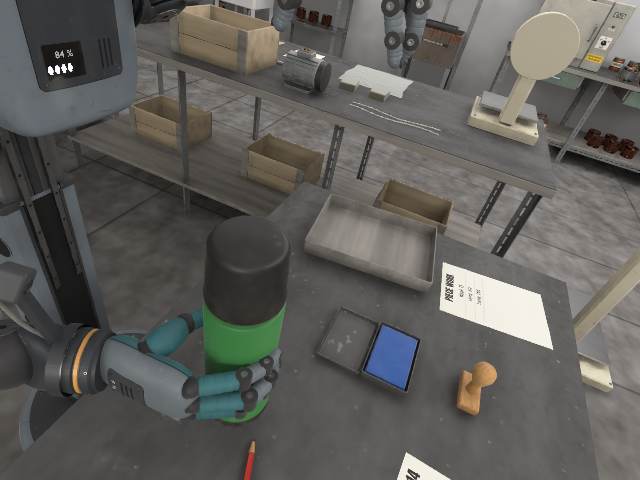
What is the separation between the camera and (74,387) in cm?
33.9

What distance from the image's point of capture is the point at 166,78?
353.3 centimetres

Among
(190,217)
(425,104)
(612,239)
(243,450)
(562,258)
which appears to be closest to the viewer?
(243,450)

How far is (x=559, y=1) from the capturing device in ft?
10.16

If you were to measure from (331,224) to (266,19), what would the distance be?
4718mm

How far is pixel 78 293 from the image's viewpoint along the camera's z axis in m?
0.86

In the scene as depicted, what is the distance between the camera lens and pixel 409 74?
14.367 ft

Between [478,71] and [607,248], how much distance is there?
240.3 cm

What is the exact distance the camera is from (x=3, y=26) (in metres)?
0.39

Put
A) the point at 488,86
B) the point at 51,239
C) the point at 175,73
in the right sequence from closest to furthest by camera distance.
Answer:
the point at 51,239 < the point at 175,73 < the point at 488,86

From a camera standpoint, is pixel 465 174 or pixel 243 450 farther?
pixel 465 174

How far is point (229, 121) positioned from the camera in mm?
3065

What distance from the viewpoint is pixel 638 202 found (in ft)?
10.88

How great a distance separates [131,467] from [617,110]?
4888 mm

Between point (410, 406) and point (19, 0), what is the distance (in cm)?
67.3

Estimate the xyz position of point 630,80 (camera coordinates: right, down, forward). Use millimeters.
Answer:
(2580, -1325, 3171)

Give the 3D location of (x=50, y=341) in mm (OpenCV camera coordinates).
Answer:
(-235, 89, 333)

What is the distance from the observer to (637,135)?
3.85 metres

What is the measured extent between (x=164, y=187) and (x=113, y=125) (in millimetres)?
493

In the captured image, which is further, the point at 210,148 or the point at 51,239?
the point at 210,148

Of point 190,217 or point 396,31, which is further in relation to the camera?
point 190,217

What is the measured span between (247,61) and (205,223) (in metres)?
0.87

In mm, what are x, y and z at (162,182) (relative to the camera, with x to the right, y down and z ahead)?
(-928, -339, 2249)
